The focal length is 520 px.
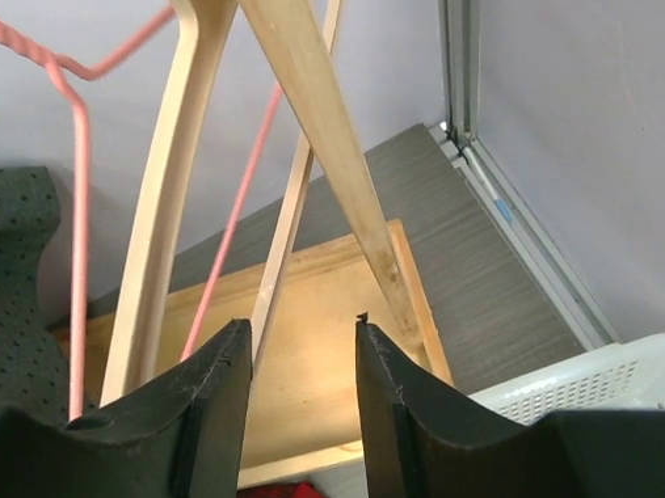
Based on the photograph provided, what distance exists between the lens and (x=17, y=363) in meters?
0.375

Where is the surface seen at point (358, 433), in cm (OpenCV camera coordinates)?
(2.8, 19.9, 54.7)

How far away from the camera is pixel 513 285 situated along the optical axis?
578mm

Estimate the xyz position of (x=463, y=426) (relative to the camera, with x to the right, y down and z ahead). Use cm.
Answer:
(1.9, 2.5, 7.3)

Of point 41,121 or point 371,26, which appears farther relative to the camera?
point 371,26

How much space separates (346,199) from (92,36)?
307 millimetres

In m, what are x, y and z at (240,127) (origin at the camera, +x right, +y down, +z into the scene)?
(-0.100, -0.131, 0.559)

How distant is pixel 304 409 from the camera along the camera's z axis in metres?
0.570

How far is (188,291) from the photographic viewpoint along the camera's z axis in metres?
0.632

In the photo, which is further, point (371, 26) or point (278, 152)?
point (278, 152)

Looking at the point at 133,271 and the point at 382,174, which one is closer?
the point at 133,271

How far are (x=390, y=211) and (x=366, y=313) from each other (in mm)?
151

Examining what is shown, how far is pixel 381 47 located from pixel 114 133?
288 millimetres

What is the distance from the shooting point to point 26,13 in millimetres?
372

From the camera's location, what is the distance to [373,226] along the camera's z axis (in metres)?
0.258

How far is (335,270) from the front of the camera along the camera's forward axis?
62.7 centimetres

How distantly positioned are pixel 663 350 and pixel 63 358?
0.506 meters

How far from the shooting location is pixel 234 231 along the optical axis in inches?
27.24

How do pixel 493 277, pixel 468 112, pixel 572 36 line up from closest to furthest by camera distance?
pixel 572 36
pixel 493 277
pixel 468 112

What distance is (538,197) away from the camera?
23.98 inches

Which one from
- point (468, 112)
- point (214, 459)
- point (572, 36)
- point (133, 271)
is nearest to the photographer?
point (214, 459)

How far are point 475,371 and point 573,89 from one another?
29.0cm

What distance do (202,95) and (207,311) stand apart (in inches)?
21.05
